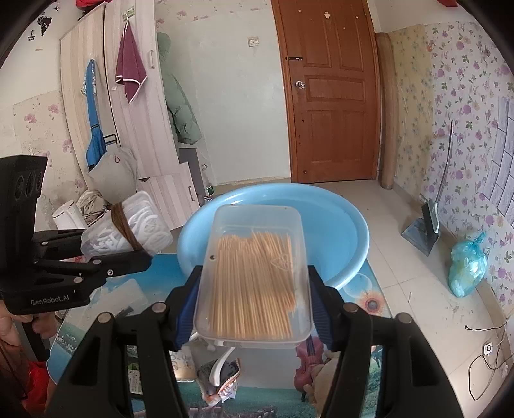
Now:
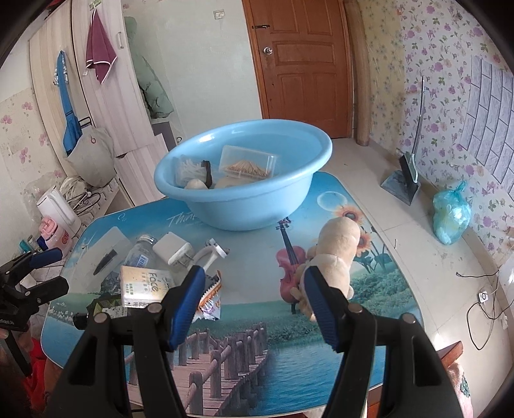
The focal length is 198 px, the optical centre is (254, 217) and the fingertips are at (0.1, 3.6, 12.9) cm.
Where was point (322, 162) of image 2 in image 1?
[358, 266]
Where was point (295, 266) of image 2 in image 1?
[311, 358]
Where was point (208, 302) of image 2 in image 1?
[227, 388]
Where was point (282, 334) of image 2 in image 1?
[290, 417]
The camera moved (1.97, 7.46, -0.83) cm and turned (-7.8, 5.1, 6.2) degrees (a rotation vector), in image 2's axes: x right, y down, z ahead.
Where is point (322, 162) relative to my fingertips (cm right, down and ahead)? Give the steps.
Match in image 1: (358, 266)
Lens distortion: too large to triangulate
Depth: about 19.5 cm
Right of the camera: about 7.2 cm
Down from the camera: about -5.8 cm
From the fingertips = (right, down, depth) - fingertips = (7.2, -5.8, 19.5) - (0.1, 3.6, 12.9) = (7.1, -9.4, 6.6) cm
If I closed now, would that point be between the fingertips? no
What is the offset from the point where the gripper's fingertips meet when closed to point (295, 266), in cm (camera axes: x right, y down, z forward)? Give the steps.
Match in image 1: (311, 358)
Lens distortion: too large to triangulate
Depth: about 21.4 cm
Right of the camera: about 4.5 cm
Down from the camera: about 5.5 cm
From the fingertips = (right, down, depth) - fingertips = (4.5, 5.5, 21.4) - (0.1, 3.6, 12.9) = (4.4, 1.9, 8.5) cm
If I closed now, would that point be between the fingertips? no
